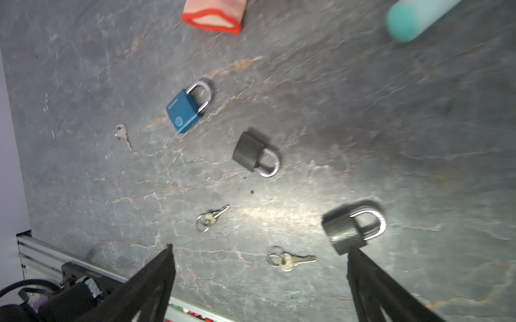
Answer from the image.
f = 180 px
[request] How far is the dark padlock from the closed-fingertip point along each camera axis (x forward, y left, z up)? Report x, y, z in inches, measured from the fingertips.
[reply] (3.7, 0.2, 2.0)
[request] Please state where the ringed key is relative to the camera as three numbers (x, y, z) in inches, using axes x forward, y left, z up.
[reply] (9.0, 2.6, -3.0)
